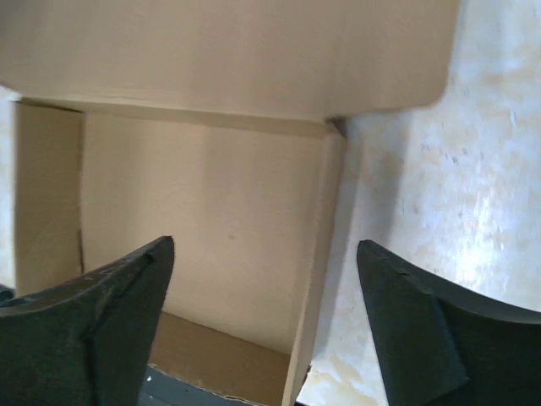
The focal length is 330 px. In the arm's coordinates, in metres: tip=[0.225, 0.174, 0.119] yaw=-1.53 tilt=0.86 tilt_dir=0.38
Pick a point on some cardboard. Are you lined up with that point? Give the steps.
Cardboard: at (179, 112)
Going straight down, the gripper lands at: (316, 222)
Offset right in the image ~ -0.084 m
Offset up in the image ~ 0.077 m
Image right, in the arm's axes = (cos(yaw), sin(yaw)) = (cos(-1.53), sin(-1.53)) = (0.041, -0.999)
Image up, in the arm's axes = (-sin(yaw), cos(yaw)) = (0.999, 0.041)
Move = offset right * image right + offset up * image up = -0.084 * (0.041, -0.999) + 0.077 * (0.999, 0.041) = (0.073, 0.087) m
Goal = tip + move = (0.225, 0.174) + (0.073, 0.087) = (0.298, 0.261) m
Length of the move = sqrt(0.073**2 + 0.087**2) = 0.114 m
Lined up (within 0.02 m)? 0.114 >= 0.02, so no
